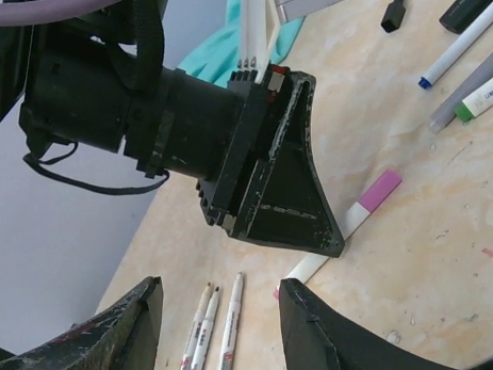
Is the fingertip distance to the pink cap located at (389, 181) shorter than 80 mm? No
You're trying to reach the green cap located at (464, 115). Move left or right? It's right for the green cap located at (464, 115).
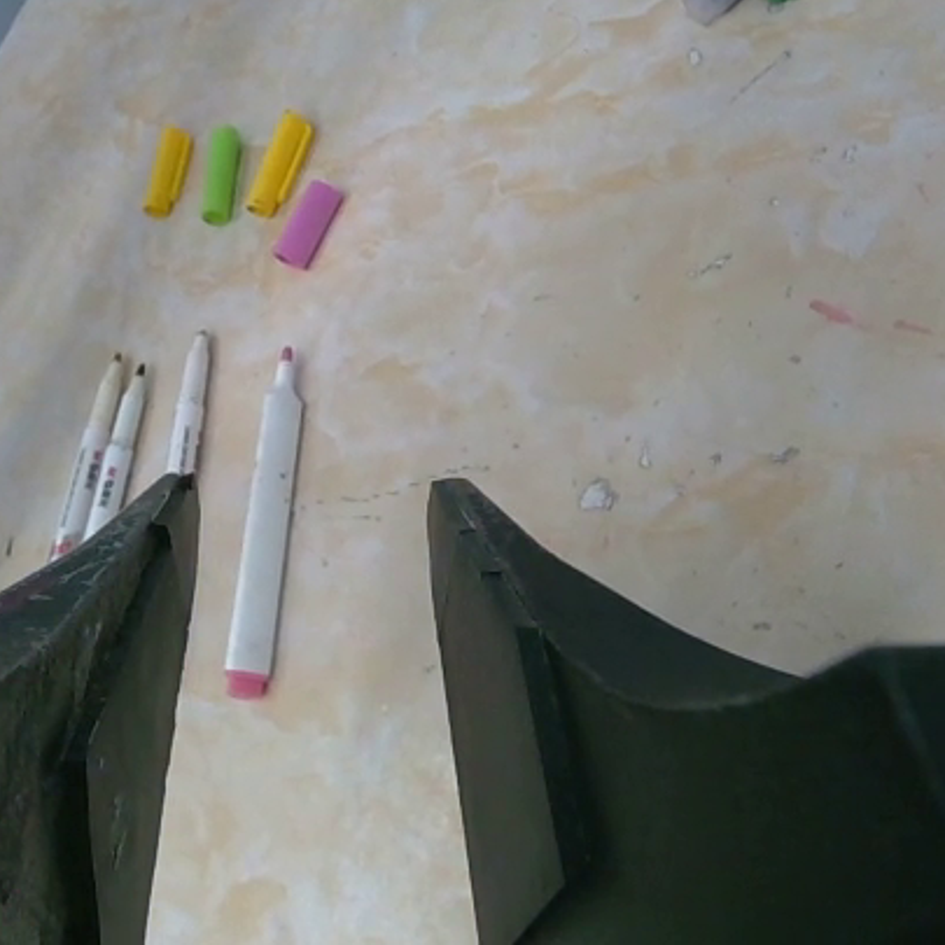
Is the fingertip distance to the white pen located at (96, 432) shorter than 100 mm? No
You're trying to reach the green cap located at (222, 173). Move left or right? It's left for the green cap located at (222, 173).
